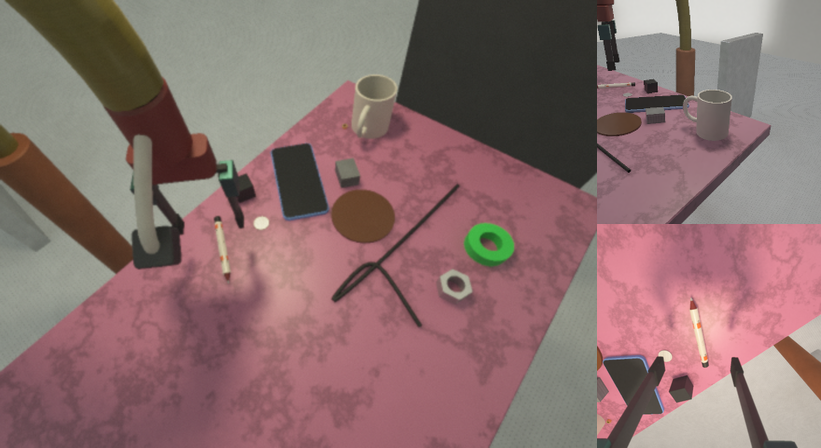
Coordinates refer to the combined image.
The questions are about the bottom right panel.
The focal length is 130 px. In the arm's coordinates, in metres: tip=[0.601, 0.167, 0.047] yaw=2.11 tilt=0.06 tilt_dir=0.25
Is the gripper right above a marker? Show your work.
Marker: pixel (698, 333)
Spot straight below the gripper: (700, 341)
Offset right in the image ~ -0.002 m
Offset up in the image ~ 0.013 m
Image right, in the arm's axes = (cos(yaw), sin(yaw)) = (cos(2.11), sin(2.11)) = (-0.513, 0.858)
Image up, in the arm's axes = (-sin(yaw), cos(yaw)) = (-0.858, -0.513)
Move = offset right * image right + offset up * image up = -0.002 * (-0.513, 0.858) + 0.013 * (-0.858, -0.513) = (-0.010, -0.008) m
Target = tip + move = (0.601, 0.167) + (-0.010, -0.008) = (0.591, 0.159) m
Length of the move = sqrt((-0.010)**2 + (-0.008)**2) = 0.013 m
Lined up (within 0.02 m)? 0.013 < 0.02, so yes
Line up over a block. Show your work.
Block: pixel (681, 389)
Spot straight below the gripper: (700, 341)
Offset right in the image ~ -0.032 m
Offset up in the image ~ -0.085 m
Image right, in the arm's axes = (cos(yaw), sin(yaw)) = (cos(2.11), sin(2.11)) = (-0.513, 0.858)
Image up, in the arm's axes = (-sin(yaw), cos(yaw)) = (-0.858, -0.513)
Move = offset right * image right + offset up * image up = -0.032 * (-0.513, 0.858) + (-0.085) * (-0.858, -0.513) = (0.089, 0.016) m
Target = tip + move = (0.601, 0.167) + (0.089, 0.016) = (0.690, 0.183) m
Length of the move = sqrt(0.089**2 + 0.016**2) = 0.090 m
Already lined up (within 0.02 m)? 0.090 >= 0.02, so no
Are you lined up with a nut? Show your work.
Nut: pixel (608, 421)
Spot straight below the gripper: (700, 341)
Offset right in the image ~ -0.228 m
Offset up in the image ~ -0.233 m
Image right, in the arm's axes = (cos(yaw), sin(yaw)) = (cos(2.11), sin(2.11)) = (-0.513, 0.858)
Image up, in the arm's axes = (-sin(yaw), cos(yaw)) = (-0.858, -0.513)
Move = offset right * image right + offset up * image up = -0.228 * (-0.513, 0.858) + (-0.233) * (-0.858, -0.513) = (0.317, -0.076) m
Target = tip + move = (0.601, 0.167) + (0.317, -0.076) = (0.918, 0.091) m
Length of the move = sqrt(0.317**2 + (-0.076)**2) = 0.326 m
Lined up (within 0.02 m)? 0.326 >= 0.02, so no
